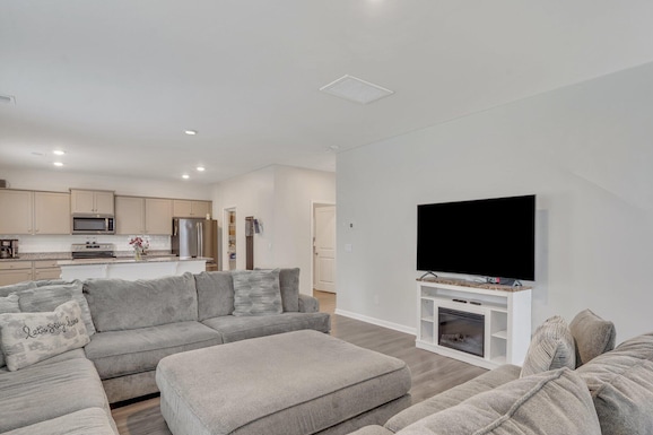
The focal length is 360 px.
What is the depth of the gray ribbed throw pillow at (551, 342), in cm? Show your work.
Edges: (548, 318), (548, 370)
Physical span ≈ 19.9 cm
Span in pixels = 370 - 318 = 52 px
Depth = focal length × physical span / span in pixels = 360 × 19.9 / 52 = 137.8 cm
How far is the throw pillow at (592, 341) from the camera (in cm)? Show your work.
Edges: (585, 309), (585, 363)
Physical span ≈ 23.5 cm
Span in pixels = 363 - 309 = 54 px
Depth = focal length × physical span / span in pixels = 360 × 23.5 / 54 = 156.7 cm
